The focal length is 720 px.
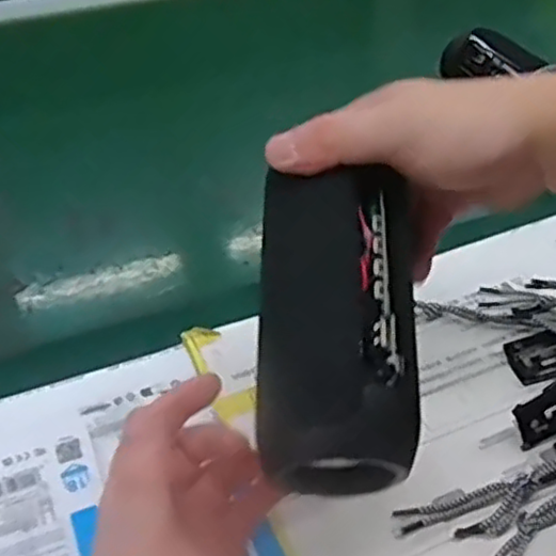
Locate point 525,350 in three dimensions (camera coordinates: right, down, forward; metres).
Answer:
(0.157, 0.047, 0.450)

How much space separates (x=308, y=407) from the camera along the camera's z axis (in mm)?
300

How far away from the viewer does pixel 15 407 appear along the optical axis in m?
0.429

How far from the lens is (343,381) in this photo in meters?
0.303

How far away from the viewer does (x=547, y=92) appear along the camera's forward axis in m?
0.288

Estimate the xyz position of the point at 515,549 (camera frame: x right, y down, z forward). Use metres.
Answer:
(0.121, 0.139, 0.358)

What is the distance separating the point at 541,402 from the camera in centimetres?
40.1

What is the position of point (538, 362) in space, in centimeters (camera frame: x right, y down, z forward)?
(16.3, 5.4, 44.5)

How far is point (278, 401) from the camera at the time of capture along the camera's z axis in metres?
0.298

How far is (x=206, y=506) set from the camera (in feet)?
1.096

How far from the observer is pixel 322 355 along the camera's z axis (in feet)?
1.003

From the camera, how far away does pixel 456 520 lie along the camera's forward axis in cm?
36.8
